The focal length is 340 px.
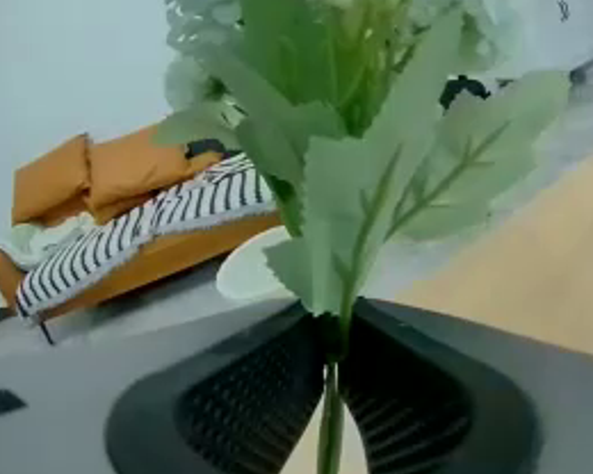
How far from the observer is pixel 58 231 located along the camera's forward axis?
66.27 inches

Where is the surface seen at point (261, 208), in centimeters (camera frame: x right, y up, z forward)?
(-14.1, 11.0, 138.3)

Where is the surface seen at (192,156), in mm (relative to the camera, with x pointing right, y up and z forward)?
(-558, 409, 1777)

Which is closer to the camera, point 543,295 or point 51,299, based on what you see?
point 543,295

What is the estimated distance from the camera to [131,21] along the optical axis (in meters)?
1.543

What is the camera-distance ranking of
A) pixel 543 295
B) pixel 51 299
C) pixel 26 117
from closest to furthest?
pixel 543 295
pixel 51 299
pixel 26 117

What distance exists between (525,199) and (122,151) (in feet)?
6.242

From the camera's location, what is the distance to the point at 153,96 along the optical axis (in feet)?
5.744

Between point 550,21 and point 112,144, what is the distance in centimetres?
255.2

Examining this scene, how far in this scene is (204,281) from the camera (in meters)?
1.689

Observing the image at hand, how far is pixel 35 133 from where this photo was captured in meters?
1.741

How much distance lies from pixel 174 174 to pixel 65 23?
3.562 ft

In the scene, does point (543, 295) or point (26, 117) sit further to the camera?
point (26, 117)

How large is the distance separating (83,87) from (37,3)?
1.883 feet

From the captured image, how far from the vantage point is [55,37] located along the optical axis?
1.520 meters

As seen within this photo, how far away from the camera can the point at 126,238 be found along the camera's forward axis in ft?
4.797

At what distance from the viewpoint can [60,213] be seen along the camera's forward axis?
1.711 metres

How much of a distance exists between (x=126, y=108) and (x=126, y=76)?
0.179 meters

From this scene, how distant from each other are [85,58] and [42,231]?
38.13 inches

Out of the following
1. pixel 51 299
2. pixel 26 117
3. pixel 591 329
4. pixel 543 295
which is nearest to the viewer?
pixel 591 329

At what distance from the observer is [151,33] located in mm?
1587

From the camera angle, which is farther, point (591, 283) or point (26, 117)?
point (26, 117)

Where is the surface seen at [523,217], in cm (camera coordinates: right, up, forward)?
(35.5, 1.3, 48.4)
